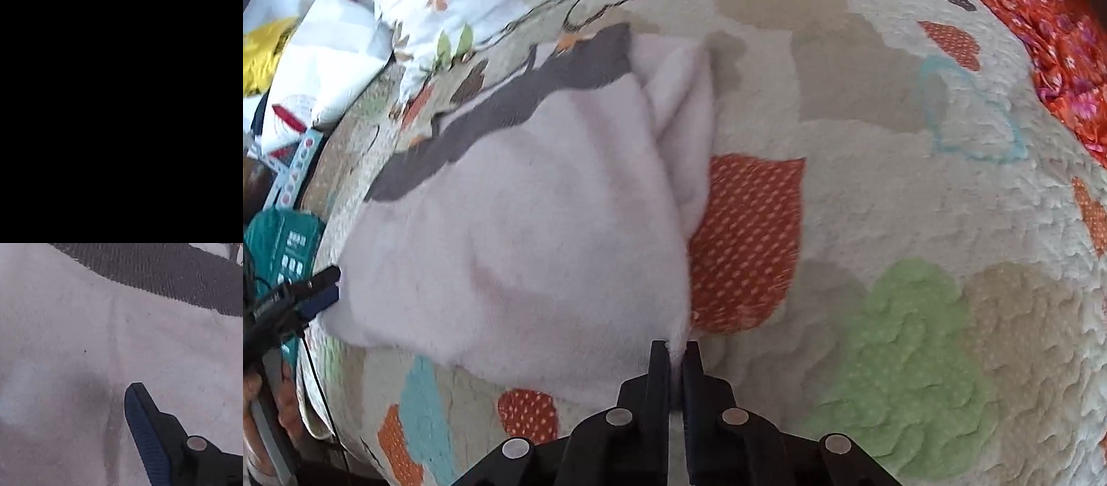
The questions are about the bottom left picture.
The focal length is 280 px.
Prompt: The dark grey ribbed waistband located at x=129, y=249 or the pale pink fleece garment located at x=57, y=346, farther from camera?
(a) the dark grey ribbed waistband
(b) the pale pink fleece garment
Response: (a)

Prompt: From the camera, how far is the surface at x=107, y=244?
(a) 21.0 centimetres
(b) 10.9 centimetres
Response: (a)

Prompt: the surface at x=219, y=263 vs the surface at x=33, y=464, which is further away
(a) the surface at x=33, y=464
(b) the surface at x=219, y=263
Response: (b)

